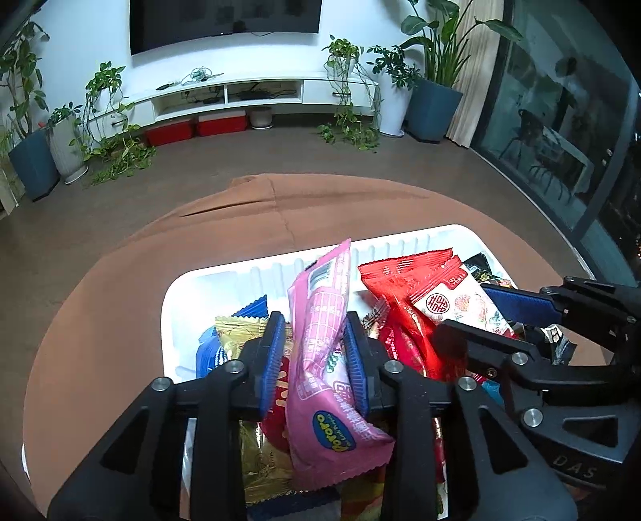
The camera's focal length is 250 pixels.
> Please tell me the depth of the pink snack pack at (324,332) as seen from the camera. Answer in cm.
9.7 centimeters.
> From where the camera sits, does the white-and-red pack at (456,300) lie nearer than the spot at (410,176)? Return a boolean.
True
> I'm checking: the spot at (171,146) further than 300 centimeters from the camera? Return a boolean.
False
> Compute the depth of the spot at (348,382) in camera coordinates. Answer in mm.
84 millimeters.
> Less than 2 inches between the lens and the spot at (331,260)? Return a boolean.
False
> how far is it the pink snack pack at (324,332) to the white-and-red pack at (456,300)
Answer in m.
0.080 meters.
